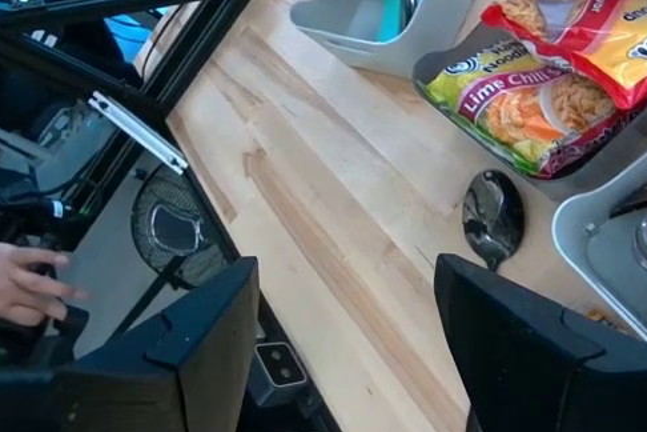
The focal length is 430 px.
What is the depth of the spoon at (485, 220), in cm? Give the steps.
Physical span ≈ 4.2 cm
Opposite edges: (462, 220), (523, 220)
Span in the image = 523 - 462 = 61 px
Depth = focal length * physical span / span in the image = 430 * 4.2 / 61 = 29.6 cm
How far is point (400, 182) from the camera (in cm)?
38.9
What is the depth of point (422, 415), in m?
0.330
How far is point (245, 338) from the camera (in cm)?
9.1
